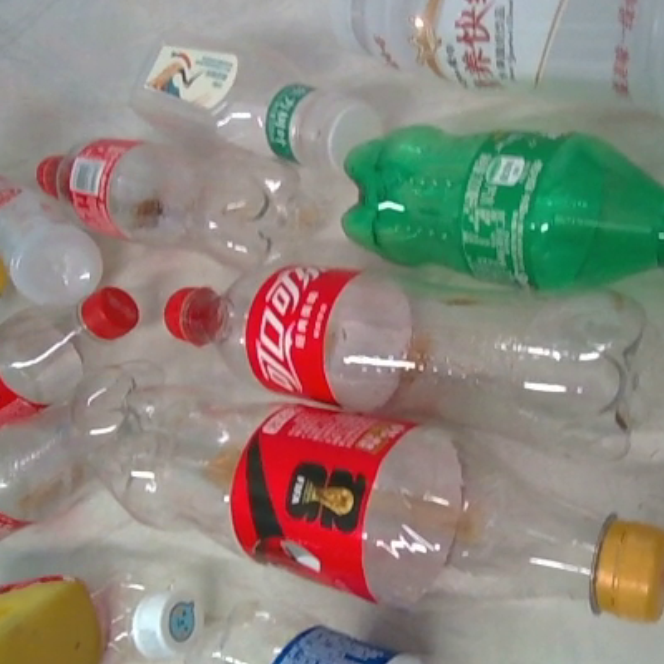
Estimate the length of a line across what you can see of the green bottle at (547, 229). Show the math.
Actual size ≈ 5.4 cm
Opposite edges: (544, 289), (553, 138)
Size in pixels = √((553 − 544)² + (289 − 138)²) = 151 px
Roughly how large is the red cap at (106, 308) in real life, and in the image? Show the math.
Actual size ≈ 3.0 cm
Opposite edges: (93, 292), (125, 333)
Size in pixels = √((125 − 93)² + (333 − 292)²) = 52 px
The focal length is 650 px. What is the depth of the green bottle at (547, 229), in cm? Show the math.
Distance from the camera = focal length × actual size ÷ size in pixels = 650 × 5.4 ÷ 151 = 23.2 cm
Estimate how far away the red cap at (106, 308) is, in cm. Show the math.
Distance from the camera = focal length × actual size ÷ size in pixels = 650 × 3.0 ÷ 52 = 37.5 cm
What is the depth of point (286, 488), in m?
0.238
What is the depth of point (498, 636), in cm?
25.6
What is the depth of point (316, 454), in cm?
23.9
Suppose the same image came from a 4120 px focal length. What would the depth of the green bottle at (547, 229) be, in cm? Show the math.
Distance from the camera = focal length × actual size ÷ size in pixels = 4120 × 5.4 ÷ 151 = 147.3 cm
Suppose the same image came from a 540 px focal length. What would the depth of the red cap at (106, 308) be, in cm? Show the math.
Distance from the camera = focal length × actual size ÷ size in pixels = 540 × 3.0 ÷ 52 = 31.2 cm
